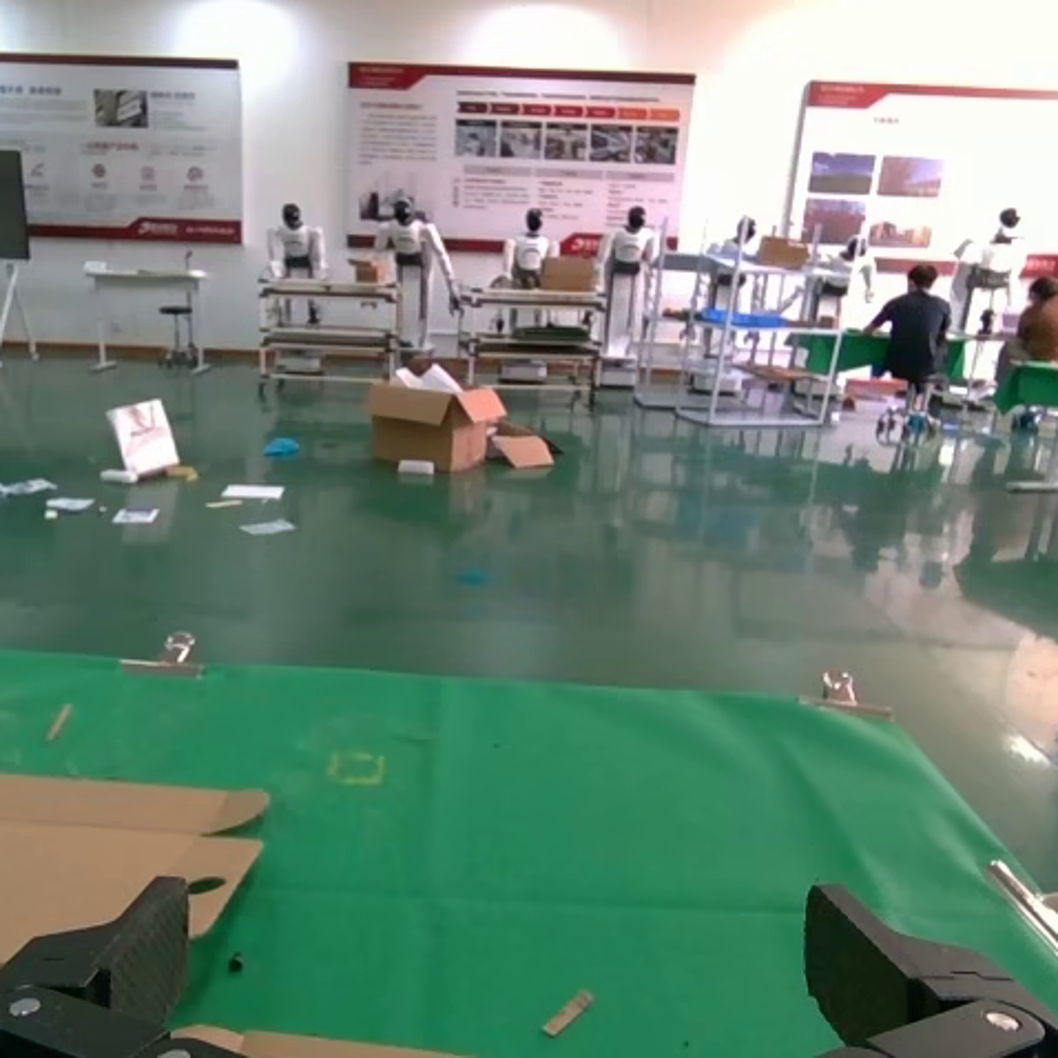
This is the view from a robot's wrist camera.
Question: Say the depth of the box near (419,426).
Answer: 14.0 ft.

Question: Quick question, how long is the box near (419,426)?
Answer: 1.9 ft.

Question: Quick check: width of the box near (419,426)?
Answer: 1.1 ft.

